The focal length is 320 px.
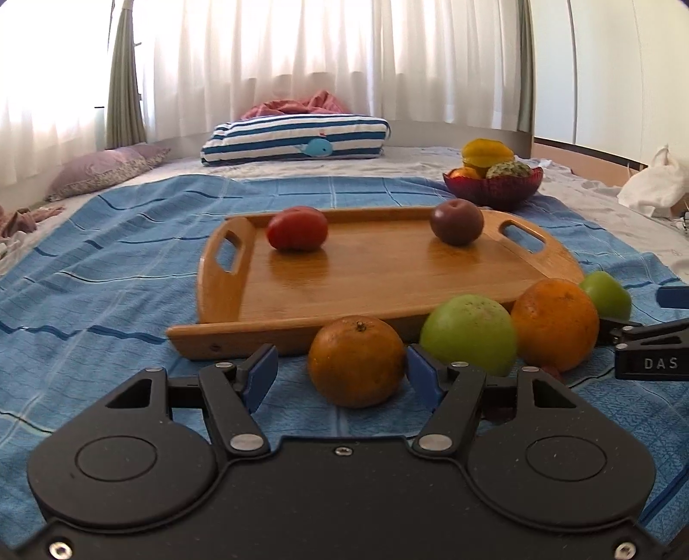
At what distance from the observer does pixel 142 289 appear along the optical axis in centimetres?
27.2

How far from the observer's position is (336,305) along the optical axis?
24.9cm

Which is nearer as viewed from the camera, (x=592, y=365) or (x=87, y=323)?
(x=592, y=365)

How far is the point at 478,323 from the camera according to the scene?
0.522 ft

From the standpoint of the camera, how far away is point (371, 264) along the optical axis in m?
0.31

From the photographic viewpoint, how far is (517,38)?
1322 mm

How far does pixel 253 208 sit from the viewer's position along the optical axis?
1.686 feet

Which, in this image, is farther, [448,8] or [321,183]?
[448,8]

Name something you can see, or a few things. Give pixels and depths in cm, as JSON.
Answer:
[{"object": "dark purple-brown round fruit", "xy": [457, 222], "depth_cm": 34.3}, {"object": "smooth red round fruit", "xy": [297, 228], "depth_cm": 31.9}, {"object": "blue checked woven cloth", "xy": [108, 259], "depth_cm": 32.4}]

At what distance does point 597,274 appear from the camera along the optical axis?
20.4cm

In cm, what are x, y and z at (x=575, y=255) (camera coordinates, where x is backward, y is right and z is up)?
(-33.9, 30.1, 2.1)

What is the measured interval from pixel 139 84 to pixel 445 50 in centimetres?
171.7

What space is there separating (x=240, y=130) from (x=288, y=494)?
1268mm

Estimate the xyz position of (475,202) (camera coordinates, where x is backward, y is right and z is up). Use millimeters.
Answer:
(-580, 256, 135)

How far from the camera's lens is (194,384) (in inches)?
3.60

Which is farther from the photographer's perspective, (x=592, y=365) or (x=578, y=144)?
(x=578, y=144)

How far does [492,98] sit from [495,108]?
0.06 m

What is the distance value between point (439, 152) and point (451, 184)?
0.89 meters
